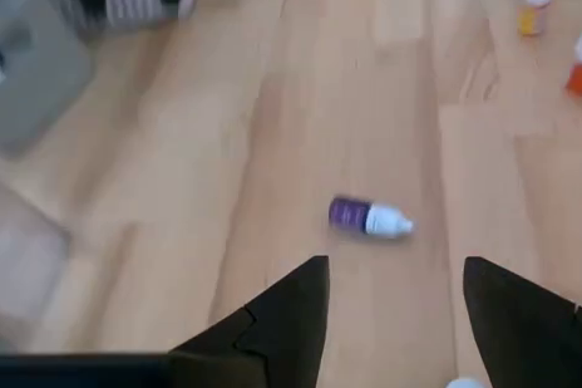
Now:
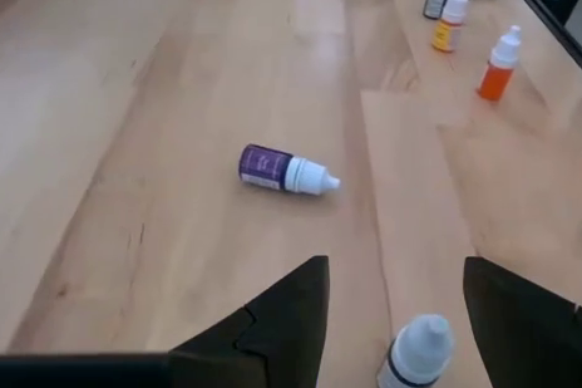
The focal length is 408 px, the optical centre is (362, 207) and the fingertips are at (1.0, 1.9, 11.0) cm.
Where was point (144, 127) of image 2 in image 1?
[258, 181]
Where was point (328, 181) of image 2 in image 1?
[402, 225]
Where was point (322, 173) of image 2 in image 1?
[397, 218]
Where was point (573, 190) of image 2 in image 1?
out of view
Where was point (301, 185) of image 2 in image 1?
[379, 232]
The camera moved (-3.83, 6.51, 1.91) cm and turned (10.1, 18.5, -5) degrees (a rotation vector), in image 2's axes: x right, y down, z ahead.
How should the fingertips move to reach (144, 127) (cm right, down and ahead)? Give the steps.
In image 1: (258, 181)
Lens distortion: small
Without the rotation = (258, 181) rotated by (-10.1, -18.5, 5) degrees = (98, 238)
Parallax in y = 238 - 127 = 111 px
Pixels from centre = 238 - 207 = 31 px
Depth = (focal length * move down - pixels from centre * move ahead) / parallax = (408 * 6.51 - 31 * 1.91) / 111 = (2656.08 - 59.21) / 111 = 2596.87 / 111 = 23.4 cm
Right of the camera = (x - centre x) * depth / focal length = (144 - 362) * 23.4 / 408 = -12.5 cm
Down from the camera = (y - centre y) * depth / focal length = (127 - 207) * 23.4 / 408 = -4.6 cm
From the fingertips = (right, down, depth) - fingertips = (-12.5, -4.6, 23.4) - (1.0, 1.9, 11.0) = (-13.5, -6.5, 12.4) cm
Between the fingers? no
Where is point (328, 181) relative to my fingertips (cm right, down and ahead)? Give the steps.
In image 1: (402, 225)
Lens distortion: small
Without the rotation = (402, 225) rotated by (-10.1, -18.5, 5) degrees = (263, 298)
Parallax in y = 298 - 181 = 117 px
Pixels from centre = 298 - 207 = 91 px
Depth = (focal length * move down - pixels from centre * move ahead) / parallax = (408 * 6.51 - 91 * 1.91) / 117 = (2656.08 - 173.81) / 117 = 2482.27 / 117 = 21.2 cm
Right of the camera = (x - centre x) * depth / focal length = (328 - 362) * 21.2 / 408 = -1.8 cm
Down from the camera = (y - centre y) * depth / focal length = (181 - 207) * 21.2 / 408 = -1.4 cm
From the fingertips = (right, down, depth) - fingertips = (-1.8, -1.4, 21.2) - (1.0, 1.9, 11.0) = (-2.8, -3.3, 10.2) cm
Between the fingers? no
